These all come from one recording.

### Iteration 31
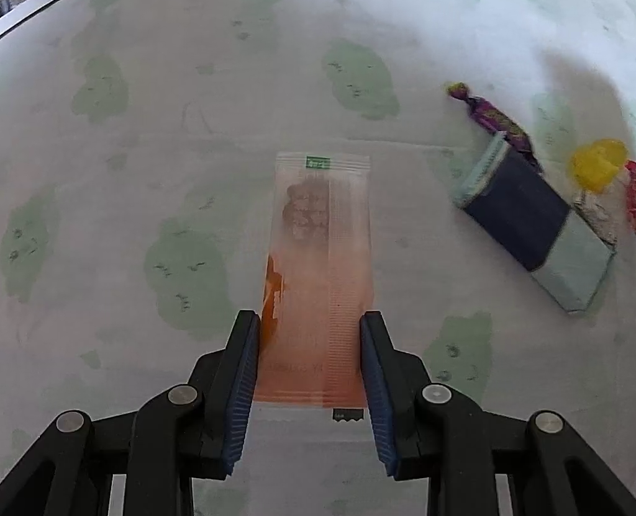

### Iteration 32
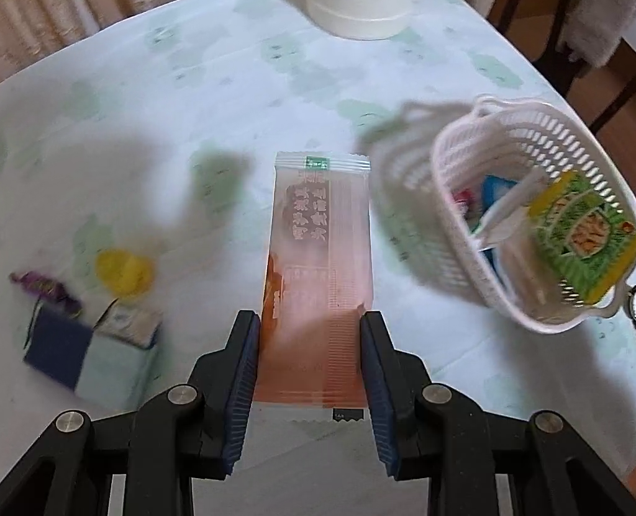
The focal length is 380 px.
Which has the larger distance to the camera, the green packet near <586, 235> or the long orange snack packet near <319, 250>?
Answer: The green packet.
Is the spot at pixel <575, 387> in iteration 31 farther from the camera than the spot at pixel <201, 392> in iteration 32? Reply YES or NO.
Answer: YES.
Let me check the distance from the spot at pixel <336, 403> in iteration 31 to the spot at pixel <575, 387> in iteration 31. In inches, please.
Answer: About 7.6 inches.
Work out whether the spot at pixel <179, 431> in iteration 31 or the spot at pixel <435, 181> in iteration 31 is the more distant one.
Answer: The spot at pixel <435, 181> in iteration 31.
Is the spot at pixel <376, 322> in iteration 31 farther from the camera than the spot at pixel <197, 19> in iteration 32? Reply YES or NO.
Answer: NO.
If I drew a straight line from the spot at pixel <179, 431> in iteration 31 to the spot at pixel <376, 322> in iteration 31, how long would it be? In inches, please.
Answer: About 2.5 inches.
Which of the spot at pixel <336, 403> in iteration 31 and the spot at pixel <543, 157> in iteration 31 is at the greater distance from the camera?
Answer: The spot at pixel <543, 157> in iteration 31.
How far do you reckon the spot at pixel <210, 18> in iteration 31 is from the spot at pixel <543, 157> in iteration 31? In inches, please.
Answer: About 10.4 inches.
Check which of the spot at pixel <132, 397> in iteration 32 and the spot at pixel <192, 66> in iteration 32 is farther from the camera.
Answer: The spot at pixel <192, 66> in iteration 32.
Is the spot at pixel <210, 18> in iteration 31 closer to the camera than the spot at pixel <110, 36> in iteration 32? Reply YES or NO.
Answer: YES.
